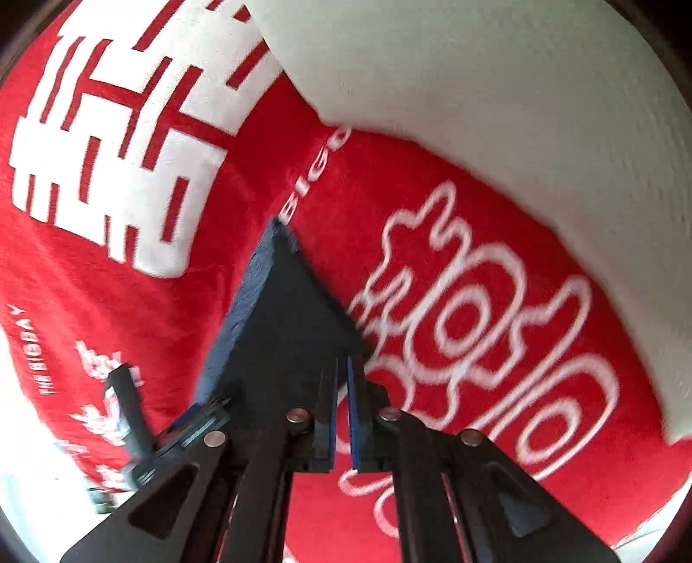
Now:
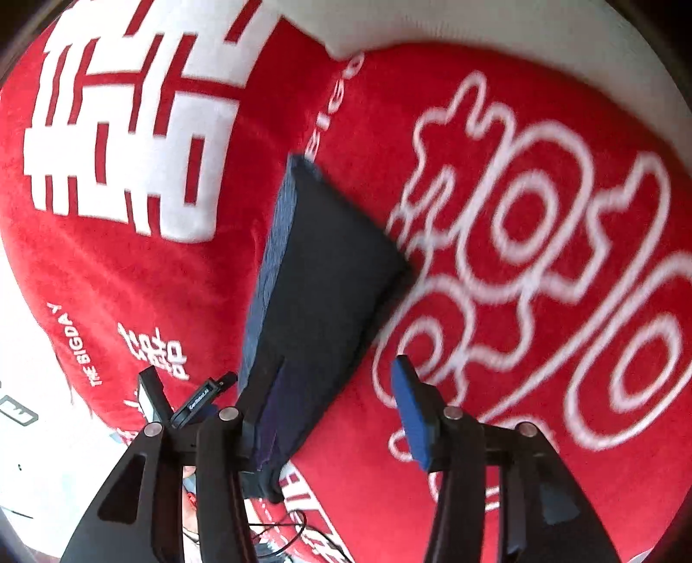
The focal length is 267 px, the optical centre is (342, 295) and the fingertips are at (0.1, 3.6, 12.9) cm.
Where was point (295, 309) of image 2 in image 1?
[257, 361]
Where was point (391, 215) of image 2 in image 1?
[354, 299]
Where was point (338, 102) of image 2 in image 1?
[319, 171]
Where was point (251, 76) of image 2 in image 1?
[243, 126]
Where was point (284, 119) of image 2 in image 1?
[265, 174]
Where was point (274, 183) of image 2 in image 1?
[247, 237]
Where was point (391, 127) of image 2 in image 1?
[364, 218]
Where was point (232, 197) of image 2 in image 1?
[205, 240]
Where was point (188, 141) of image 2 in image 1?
[173, 180]
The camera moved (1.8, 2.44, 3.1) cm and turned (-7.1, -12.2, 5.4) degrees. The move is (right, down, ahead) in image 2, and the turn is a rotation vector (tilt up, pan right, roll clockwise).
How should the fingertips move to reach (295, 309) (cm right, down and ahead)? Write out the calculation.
Match in image 1: (257, 361)
Lens distortion: too large to triangulate
Depth by eye ≈ 20.6 cm
Right of the camera = (x - centre x) * depth / focal length = (295 - 342) * 20.6 / 267 = -3.6 cm
Down from the camera = (y - centre y) * depth / focal length = (309 - 295) * 20.6 / 267 = 1.1 cm
Offset = (right, down, depth) - fingertips = (-3.6, 1.1, 20.6) - (0.1, 3.6, 12.9) = (-3.7, -2.5, 7.7) cm
Would closing now pinch that exact spot? no
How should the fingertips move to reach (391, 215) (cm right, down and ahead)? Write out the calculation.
Match in image 1: (354, 299)
Lens distortion: too large to triangulate
Depth by eye ≈ 15.5 cm
Right of the camera ≈ 2.9 cm
Down from the camera ≈ -4.8 cm
Offset = (right, down, depth) - fingertips = (2.9, -4.8, 15.5) - (0.1, 3.6, 12.9) = (2.8, -8.4, 2.6) cm
Would closing now pinch that exact spot? no
